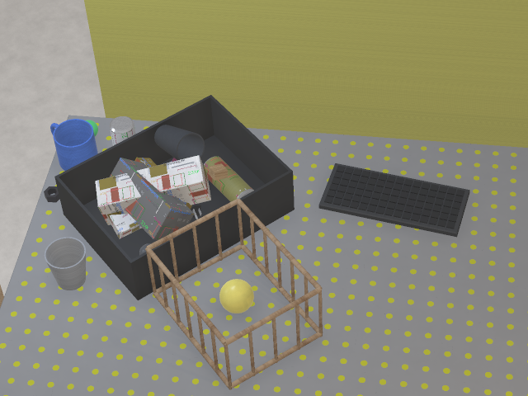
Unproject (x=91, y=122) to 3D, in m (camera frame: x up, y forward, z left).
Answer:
(0.171, 2.904, 0.392)

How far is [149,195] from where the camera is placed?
102.37 inches

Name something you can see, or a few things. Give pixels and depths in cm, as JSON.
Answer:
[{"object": "box", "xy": [162, 177], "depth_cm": 263.0}, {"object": "ball", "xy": [236, 296], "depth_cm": 252.2}]

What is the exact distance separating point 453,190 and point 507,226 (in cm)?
14.1

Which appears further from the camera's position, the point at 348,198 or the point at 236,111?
the point at 236,111

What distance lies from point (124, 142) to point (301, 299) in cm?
59.5

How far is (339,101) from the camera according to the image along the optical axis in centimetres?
319.8

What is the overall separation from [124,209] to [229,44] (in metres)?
0.65

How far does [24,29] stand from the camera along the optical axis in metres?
4.59

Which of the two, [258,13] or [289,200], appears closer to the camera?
[289,200]

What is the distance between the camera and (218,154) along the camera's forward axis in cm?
287.1

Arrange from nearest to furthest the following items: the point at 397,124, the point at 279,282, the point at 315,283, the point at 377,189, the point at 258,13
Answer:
the point at 315,283, the point at 279,282, the point at 377,189, the point at 258,13, the point at 397,124

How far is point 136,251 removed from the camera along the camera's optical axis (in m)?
2.69

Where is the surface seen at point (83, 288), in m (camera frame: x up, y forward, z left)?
(-0.186, 2.631, 0.371)

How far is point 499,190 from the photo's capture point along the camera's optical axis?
2.76 meters

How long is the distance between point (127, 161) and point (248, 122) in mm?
680

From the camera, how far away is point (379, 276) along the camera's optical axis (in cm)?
261.8

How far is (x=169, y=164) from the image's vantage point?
8.678 ft
